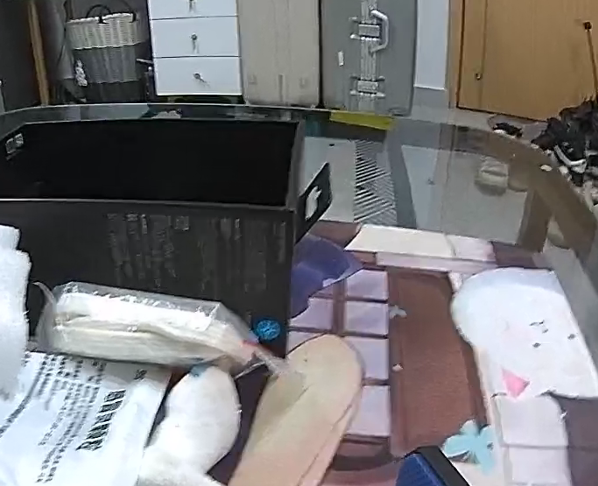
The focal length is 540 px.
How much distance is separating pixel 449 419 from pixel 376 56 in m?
1.836

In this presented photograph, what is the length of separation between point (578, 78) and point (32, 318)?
2.647 meters

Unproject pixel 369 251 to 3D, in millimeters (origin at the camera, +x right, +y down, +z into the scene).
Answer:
(43, 5, 326)

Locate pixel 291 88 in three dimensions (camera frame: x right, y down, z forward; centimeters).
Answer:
(-1.3, -59.1, 200.6)

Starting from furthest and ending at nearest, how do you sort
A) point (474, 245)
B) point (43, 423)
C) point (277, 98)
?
point (277, 98) > point (474, 245) > point (43, 423)

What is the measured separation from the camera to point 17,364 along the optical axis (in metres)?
0.140

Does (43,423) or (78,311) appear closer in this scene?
(43,423)

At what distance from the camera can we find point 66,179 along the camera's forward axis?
32.7 cm

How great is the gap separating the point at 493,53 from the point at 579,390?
2.383 m

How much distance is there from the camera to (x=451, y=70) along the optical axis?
2.345 m

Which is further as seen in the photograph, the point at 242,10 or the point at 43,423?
the point at 242,10

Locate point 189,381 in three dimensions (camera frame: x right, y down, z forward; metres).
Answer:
(-0.035, 0.046, 0.170)

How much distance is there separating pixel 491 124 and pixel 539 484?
7.406ft

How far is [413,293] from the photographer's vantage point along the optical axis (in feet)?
0.949

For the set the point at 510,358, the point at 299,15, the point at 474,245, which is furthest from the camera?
the point at 299,15

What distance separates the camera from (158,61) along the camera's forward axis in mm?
2009

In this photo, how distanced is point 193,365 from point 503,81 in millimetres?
2516

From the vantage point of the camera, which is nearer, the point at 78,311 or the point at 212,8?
the point at 78,311

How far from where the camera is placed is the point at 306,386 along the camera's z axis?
222 mm

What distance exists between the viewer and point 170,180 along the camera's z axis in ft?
1.057

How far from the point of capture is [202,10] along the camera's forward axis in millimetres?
1889

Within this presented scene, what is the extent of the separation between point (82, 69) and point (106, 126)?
2.112 metres

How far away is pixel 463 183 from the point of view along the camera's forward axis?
0.468m
